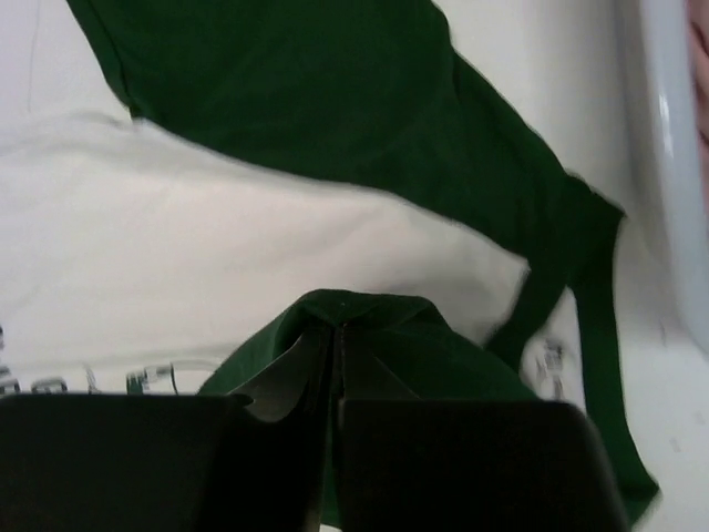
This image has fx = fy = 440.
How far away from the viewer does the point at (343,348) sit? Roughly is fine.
10 cm
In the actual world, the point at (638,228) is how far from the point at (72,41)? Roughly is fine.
37 cm
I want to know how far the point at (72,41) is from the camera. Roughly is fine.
28 cm
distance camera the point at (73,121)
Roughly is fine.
29 cm
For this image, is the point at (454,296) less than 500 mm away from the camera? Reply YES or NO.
YES
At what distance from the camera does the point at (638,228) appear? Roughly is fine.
25 cm
